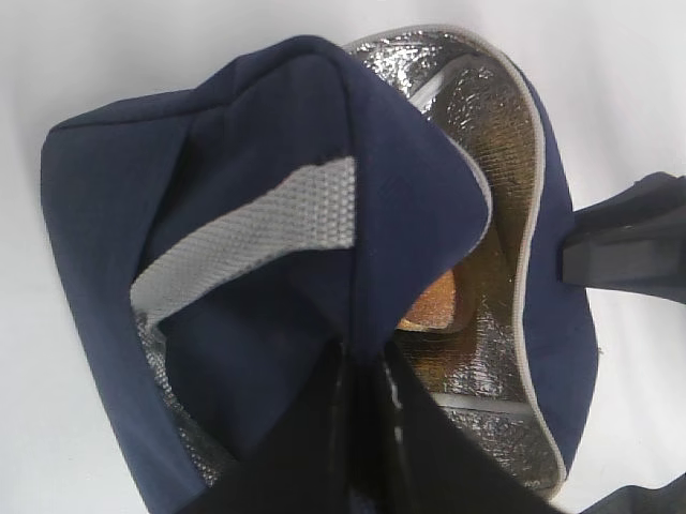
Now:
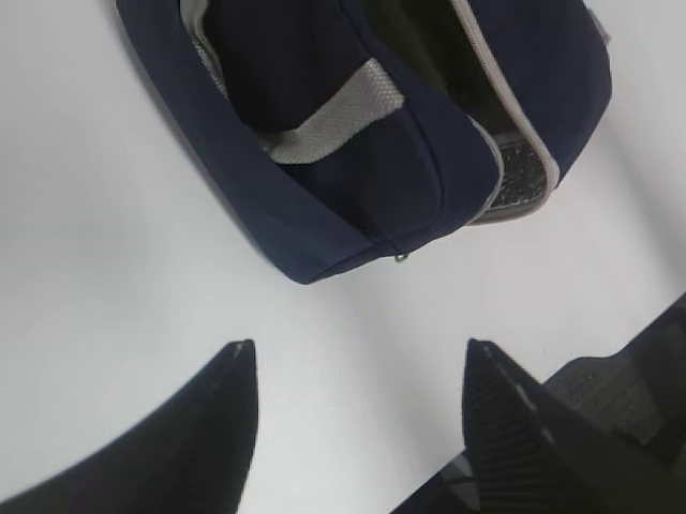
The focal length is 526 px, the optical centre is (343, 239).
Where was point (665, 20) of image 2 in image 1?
out of view
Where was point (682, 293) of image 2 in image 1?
out of view
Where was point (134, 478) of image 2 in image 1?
on the gripper
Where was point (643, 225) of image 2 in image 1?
out of view
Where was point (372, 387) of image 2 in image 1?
hidden
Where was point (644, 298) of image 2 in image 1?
out of view
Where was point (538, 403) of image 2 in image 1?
on the gripper
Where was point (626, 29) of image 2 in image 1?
out of view
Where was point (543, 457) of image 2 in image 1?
on the gripper
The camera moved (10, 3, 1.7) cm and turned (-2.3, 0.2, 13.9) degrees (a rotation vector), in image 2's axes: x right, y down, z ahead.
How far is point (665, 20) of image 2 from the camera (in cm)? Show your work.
Match in image 1: out of view, so can't triangulate
Depth by eye ≈ 61.9 cm
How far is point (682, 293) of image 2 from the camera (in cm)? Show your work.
Match in image 1: out of view, so can't triangulate
Depth by eye ≈ 56.8 cm
